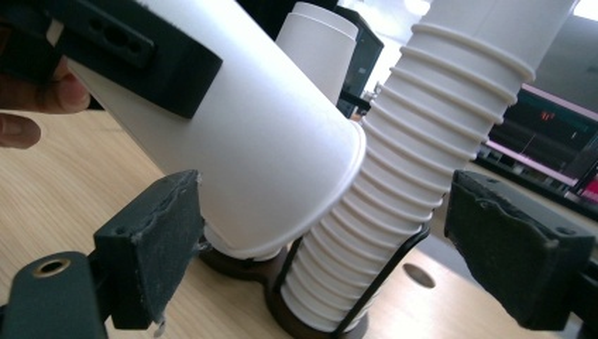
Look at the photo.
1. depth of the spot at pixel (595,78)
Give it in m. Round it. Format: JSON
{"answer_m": 2.91}
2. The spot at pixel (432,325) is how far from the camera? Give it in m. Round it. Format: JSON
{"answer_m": 0.35}
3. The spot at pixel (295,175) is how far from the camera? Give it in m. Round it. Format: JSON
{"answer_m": 0.12}
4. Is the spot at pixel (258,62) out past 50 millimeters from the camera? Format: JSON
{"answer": true}
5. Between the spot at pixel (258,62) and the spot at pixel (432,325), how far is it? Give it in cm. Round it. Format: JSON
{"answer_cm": 37}
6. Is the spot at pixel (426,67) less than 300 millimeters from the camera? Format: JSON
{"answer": true}
